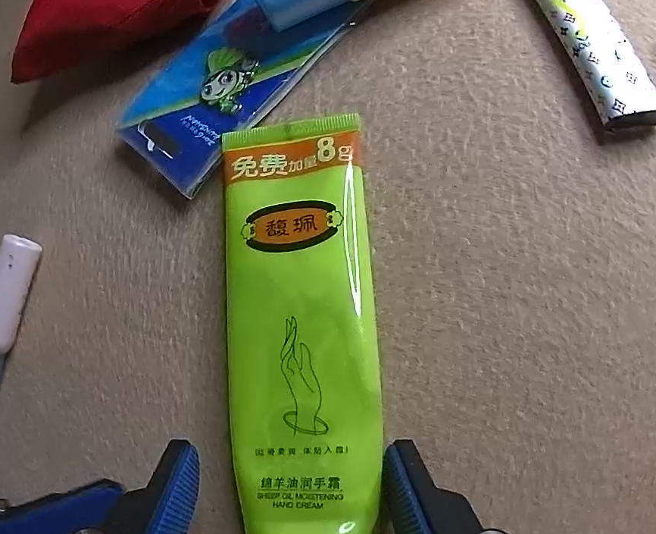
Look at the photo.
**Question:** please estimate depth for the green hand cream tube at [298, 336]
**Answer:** 12.4 cm

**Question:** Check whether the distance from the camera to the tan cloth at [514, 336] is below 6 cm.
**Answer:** No

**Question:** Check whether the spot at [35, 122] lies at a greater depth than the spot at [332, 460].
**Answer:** Yes

